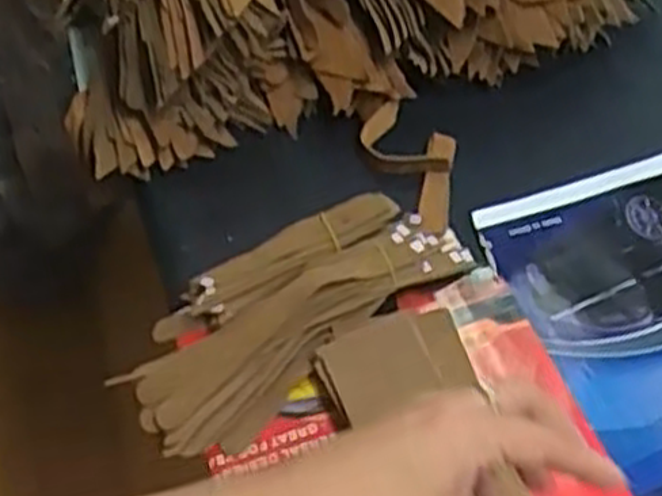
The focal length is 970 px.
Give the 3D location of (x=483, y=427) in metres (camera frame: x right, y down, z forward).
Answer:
(0.058, 0.068, 0.368)

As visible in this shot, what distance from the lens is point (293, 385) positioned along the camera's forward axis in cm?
56.9

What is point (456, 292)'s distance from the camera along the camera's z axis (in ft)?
1.969

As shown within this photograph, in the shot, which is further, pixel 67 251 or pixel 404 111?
pixel 67 251

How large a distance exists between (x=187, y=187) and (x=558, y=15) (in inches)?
11.50

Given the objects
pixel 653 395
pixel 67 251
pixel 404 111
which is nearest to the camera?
pixel 653 395

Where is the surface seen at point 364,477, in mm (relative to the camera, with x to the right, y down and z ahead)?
(12, 80, 343)

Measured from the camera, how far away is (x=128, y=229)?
148.7 cm

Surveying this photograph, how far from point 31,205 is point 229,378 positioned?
1.004 m

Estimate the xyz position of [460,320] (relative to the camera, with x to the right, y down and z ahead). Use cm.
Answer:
(7.9, 4.4, 58.9)

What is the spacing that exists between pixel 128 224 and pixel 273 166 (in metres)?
0.824

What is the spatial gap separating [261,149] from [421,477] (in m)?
0.403

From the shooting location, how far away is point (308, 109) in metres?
0.713

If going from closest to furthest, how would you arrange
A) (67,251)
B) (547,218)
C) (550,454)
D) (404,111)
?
(550,454) < (547,218) < (404,111) < (67,251)

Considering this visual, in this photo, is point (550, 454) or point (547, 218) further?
point (547, 218)

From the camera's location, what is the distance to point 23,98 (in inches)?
58.22

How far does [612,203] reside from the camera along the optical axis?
25.10 inches

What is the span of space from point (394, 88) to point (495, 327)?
0.655 ft

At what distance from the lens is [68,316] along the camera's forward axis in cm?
150.8

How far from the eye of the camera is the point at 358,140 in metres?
0.695

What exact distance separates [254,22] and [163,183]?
0.438ft

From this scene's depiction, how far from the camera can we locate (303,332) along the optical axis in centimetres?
57.1

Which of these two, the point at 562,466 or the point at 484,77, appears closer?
the point at 562,466
